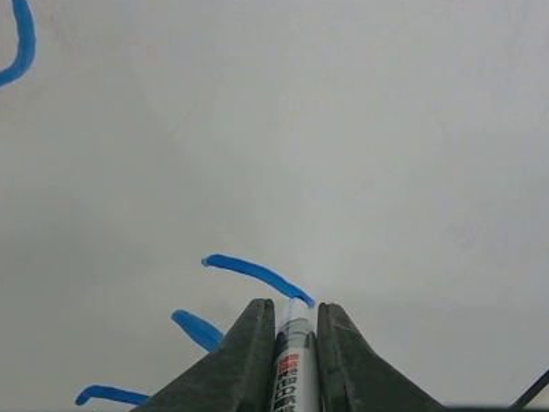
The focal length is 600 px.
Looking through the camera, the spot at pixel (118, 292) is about 0.163 m away.
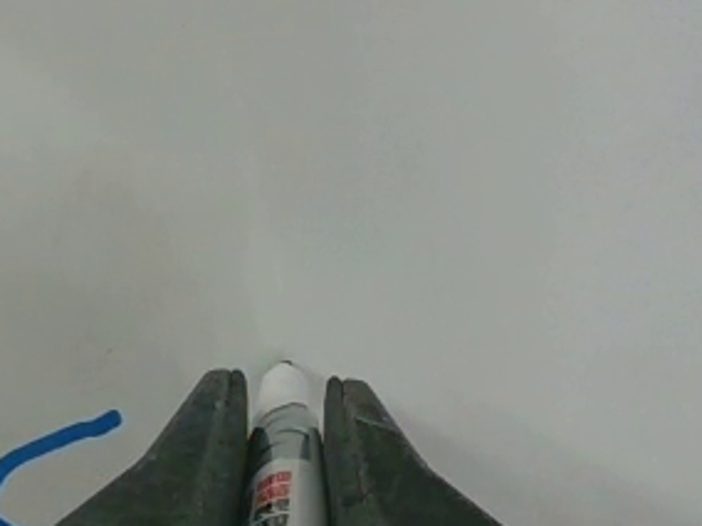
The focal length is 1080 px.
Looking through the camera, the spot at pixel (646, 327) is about 0.195 m away.
